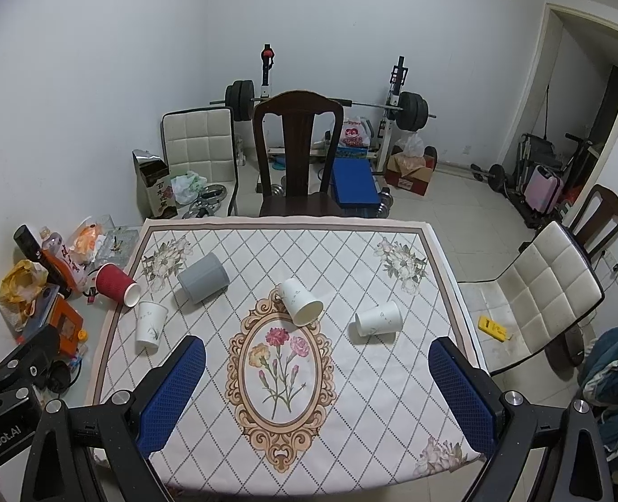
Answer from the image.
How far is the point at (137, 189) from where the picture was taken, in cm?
110.0 centimeters from the camera.
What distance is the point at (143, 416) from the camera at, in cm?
About 6.1 centimeters from the camera.
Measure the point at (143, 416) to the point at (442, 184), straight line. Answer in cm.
About 278.2 centimeters, straight-line.
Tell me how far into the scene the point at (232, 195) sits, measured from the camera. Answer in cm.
It's about 136.1 centimeters away.
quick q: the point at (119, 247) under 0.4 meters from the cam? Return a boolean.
False
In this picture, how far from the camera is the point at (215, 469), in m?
Roughly 0.360 meters.
